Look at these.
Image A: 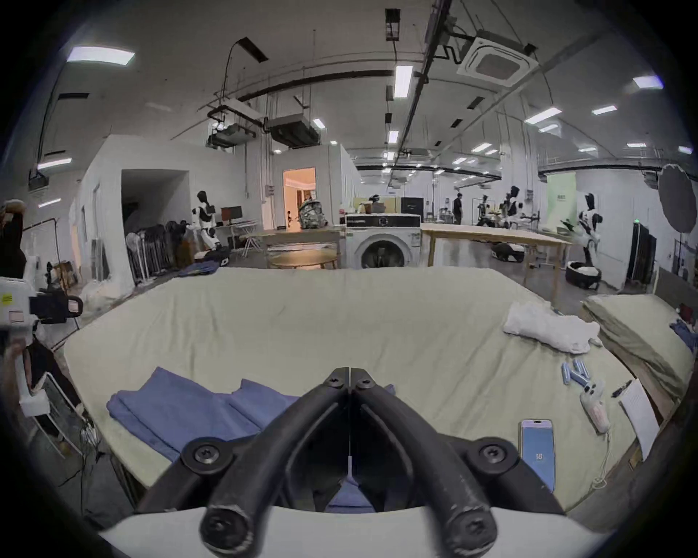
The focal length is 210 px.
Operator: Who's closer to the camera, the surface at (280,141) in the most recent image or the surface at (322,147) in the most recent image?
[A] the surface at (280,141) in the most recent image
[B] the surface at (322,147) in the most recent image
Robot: [A] the surface at (280,141) in the most recent image
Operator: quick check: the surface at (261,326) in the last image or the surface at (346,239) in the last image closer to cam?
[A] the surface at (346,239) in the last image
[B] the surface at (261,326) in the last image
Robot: [B] the surface at (261,326) in the last image
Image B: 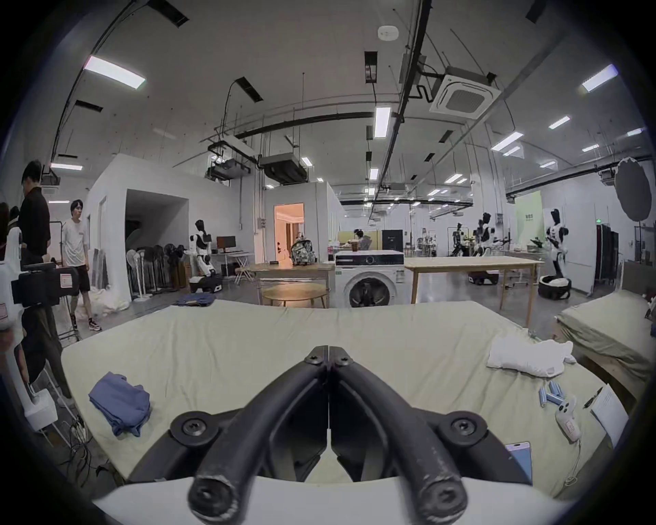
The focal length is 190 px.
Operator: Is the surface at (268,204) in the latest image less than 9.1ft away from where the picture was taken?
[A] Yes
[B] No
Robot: [B] No
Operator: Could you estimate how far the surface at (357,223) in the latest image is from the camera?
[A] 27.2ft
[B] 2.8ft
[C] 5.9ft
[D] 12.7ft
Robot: [A] 27.2ft
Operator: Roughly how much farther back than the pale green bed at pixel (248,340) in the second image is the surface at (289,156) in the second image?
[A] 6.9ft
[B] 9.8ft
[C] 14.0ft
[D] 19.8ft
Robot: [C] 14.0ft
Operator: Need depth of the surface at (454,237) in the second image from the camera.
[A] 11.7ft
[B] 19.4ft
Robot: [B] 19.4ft
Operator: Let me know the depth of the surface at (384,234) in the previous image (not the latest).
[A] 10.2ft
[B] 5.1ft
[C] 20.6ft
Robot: [B] 5.1ft
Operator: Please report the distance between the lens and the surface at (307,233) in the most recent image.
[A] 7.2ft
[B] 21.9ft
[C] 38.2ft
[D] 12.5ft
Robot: [B] 21.9ft
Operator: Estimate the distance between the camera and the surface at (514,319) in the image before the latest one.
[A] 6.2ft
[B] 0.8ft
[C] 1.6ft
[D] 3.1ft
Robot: [C] 1.6ft
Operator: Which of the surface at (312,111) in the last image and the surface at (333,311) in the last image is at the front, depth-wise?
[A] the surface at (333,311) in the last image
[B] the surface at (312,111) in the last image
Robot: [A] the surface at (333,311) in the last image
